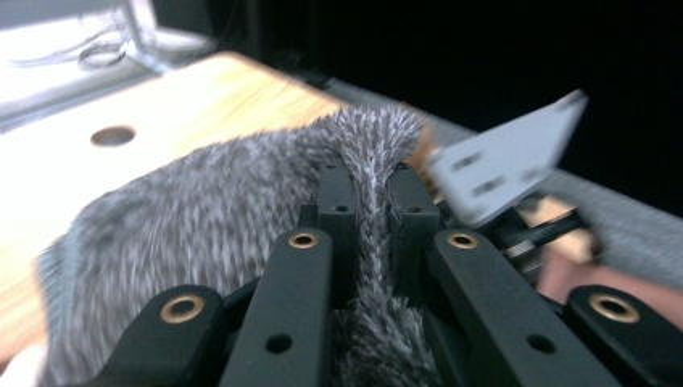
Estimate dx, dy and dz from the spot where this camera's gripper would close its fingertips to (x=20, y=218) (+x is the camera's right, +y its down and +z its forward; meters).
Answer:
(-0.301, 0.027, 0.212)

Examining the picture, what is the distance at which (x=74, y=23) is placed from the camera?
1.79 metres

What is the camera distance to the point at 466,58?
1.09 metres

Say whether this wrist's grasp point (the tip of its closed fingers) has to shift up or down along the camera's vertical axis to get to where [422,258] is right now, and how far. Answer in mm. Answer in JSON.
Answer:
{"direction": "down", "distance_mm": 20}

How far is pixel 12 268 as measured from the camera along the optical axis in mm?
284

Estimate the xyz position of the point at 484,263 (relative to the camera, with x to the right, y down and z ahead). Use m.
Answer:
(0.028, 0.014, 0.069)

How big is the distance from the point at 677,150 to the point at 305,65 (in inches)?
50.37

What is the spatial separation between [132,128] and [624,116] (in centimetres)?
111.9

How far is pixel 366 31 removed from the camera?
1.27m

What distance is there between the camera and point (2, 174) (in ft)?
1.17

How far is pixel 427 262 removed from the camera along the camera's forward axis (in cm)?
7.9

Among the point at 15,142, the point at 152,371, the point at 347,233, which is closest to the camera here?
the point at 152,371

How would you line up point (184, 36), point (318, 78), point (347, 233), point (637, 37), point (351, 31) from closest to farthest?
point (347, 233) < point (637, 37) < point (351, 31) < point (318, 78) < point (184, 36)

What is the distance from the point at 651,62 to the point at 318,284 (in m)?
1.12

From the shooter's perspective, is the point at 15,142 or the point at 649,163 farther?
the point at 649,163

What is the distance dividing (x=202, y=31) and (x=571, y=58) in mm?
1571

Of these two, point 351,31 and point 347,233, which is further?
point 351,31

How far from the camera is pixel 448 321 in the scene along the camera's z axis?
73 millimetres

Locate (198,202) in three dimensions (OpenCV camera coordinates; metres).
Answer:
(-0.054, 0.003, 0.132)

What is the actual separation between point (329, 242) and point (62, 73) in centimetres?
212.4

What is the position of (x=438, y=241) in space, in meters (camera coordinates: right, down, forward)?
(0.021, 0.010, 0.076)

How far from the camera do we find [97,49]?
182.4cm

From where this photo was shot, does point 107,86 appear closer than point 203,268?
No

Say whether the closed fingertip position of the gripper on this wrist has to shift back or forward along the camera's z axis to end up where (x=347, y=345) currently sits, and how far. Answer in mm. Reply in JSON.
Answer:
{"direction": "back", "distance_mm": 23}

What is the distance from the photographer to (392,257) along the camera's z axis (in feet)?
0.29

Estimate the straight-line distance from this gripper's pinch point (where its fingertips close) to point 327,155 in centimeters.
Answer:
1.8

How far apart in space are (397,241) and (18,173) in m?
0.44
